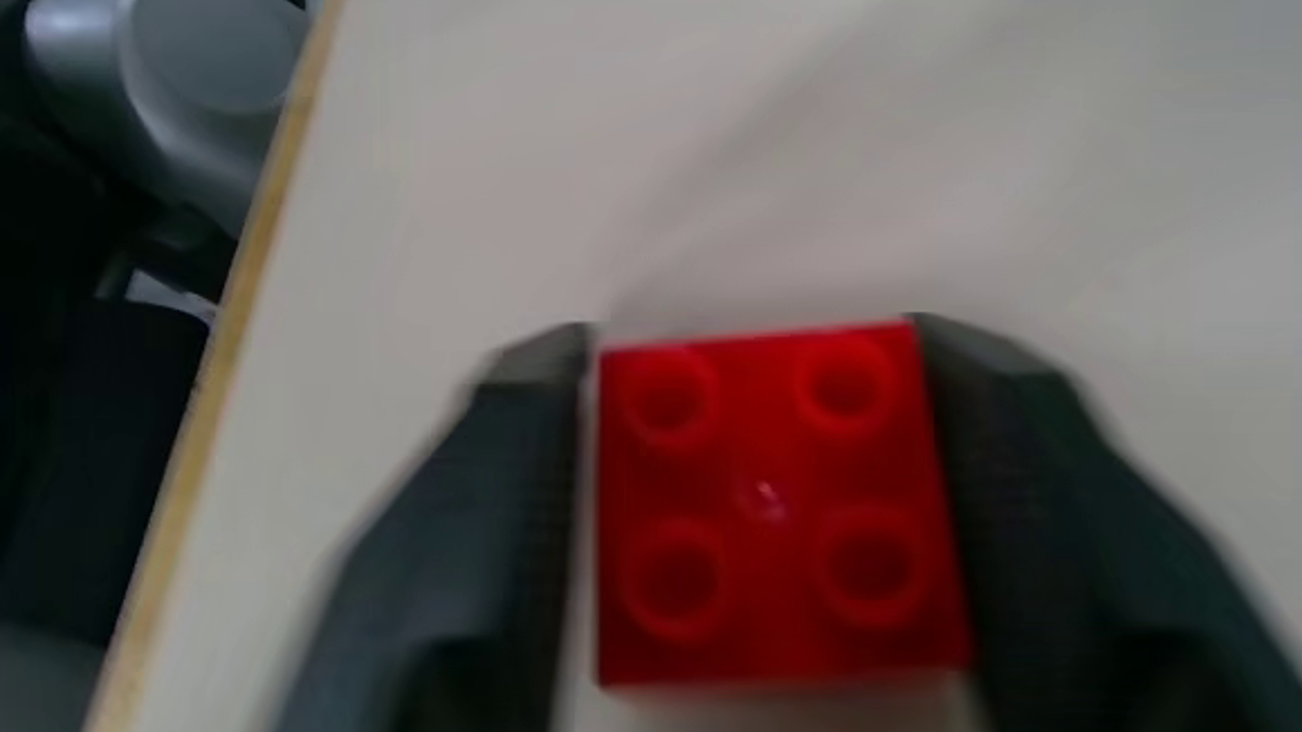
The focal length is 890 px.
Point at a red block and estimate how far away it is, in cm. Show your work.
Location: (775, 535)
Edge pixels: (756, 338), (787, 680)
Size in the image = sqrt((787 - 756)**2 + (680 - 338)**2) = 343 px
Real size ~ 3.1 cm
Depth = focal length * real size / size in the image = 890 * 3.1 / 343 = 8.0 cm
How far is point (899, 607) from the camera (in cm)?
7.6
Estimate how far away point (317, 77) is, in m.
0.144
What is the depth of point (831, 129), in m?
0.124
